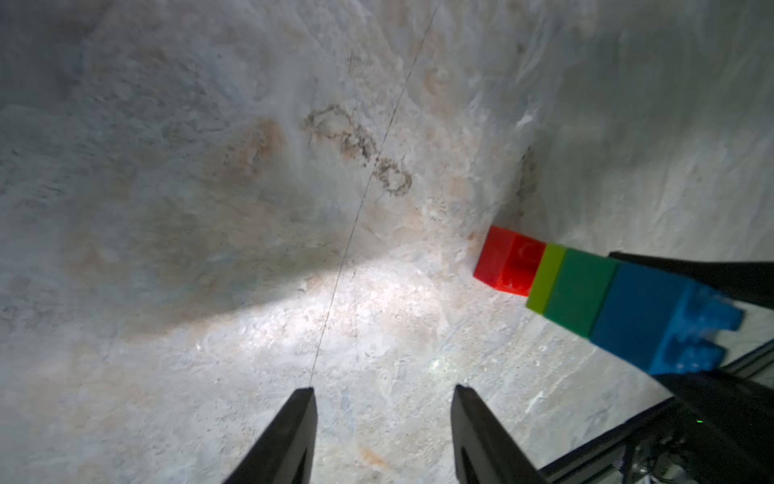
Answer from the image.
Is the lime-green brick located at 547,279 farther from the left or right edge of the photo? Left.
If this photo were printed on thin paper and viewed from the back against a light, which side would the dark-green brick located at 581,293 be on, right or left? Left.
